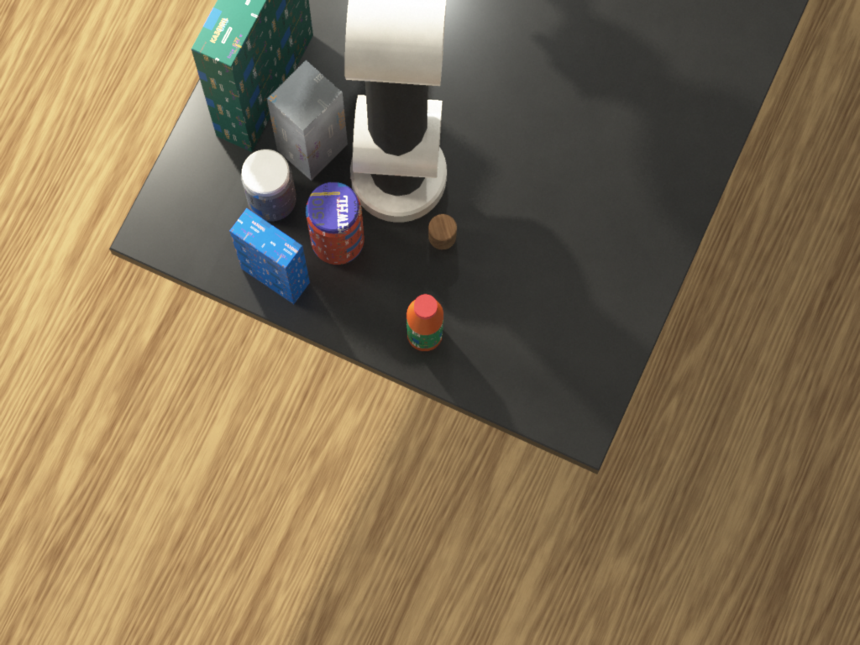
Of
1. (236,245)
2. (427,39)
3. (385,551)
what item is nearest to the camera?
(427,39)

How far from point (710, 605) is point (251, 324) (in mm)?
959

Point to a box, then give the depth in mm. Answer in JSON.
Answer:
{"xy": [308, 119], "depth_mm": 2452}

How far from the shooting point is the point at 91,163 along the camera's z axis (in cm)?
351.9

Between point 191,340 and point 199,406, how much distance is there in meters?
0.122

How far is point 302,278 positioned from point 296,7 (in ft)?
1.186

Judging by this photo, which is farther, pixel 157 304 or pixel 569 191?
pixel 157 304

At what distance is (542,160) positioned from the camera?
8.692ft

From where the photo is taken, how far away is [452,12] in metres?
2.705

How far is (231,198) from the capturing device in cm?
263.2

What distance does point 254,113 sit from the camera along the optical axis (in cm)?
256.3

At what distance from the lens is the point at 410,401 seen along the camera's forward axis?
340.9 cm

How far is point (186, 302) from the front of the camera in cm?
345.2

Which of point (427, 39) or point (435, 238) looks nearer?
point (427, 39)

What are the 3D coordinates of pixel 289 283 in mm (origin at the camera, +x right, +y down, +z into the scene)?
(-185, -51, 2494)

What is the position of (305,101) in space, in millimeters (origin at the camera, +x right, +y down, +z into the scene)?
(-161, -286, 2458)

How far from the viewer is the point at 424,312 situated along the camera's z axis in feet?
8.002

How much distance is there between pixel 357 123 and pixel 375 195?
0.599ft
